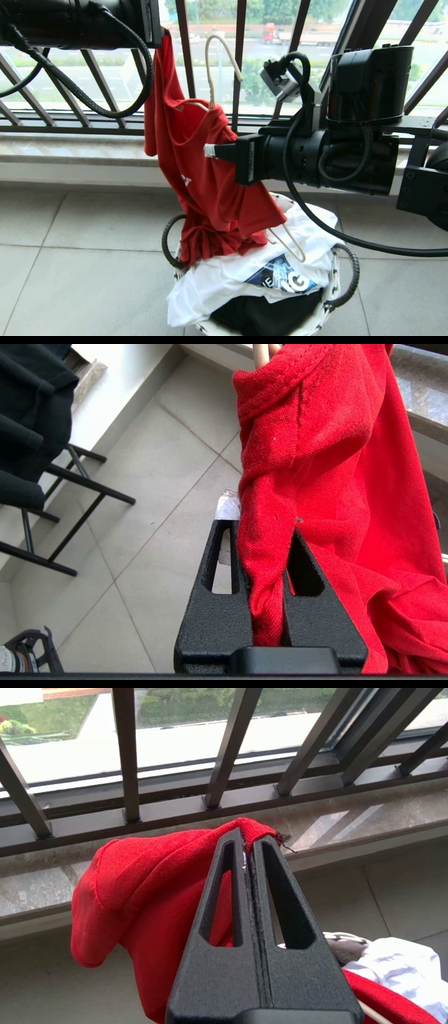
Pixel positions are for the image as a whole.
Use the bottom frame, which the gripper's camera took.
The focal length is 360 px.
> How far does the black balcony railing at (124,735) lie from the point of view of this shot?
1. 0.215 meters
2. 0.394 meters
2. 0.394 meters
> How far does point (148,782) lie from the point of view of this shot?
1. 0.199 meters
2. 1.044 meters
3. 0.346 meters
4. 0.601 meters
4. 0.601 meters
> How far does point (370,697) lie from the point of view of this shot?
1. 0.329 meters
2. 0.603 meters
2. 0.603 meters
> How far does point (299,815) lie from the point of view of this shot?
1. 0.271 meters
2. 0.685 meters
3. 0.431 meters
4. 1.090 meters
2. 0.685 meters
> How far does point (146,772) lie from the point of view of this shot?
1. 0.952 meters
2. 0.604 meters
2. 0.604 meters
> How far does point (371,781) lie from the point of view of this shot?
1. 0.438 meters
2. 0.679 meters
2. 0.679 meters
